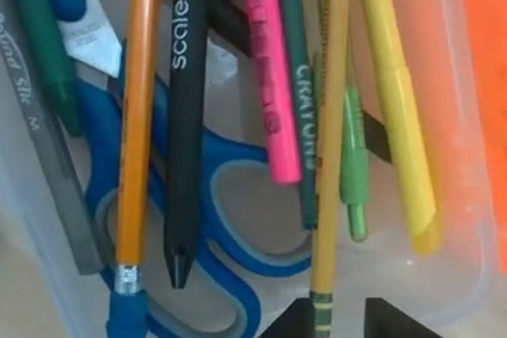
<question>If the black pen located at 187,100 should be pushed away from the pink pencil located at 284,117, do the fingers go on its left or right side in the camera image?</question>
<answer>right</answer>
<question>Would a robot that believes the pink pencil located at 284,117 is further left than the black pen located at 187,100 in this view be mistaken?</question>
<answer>yes</answer>
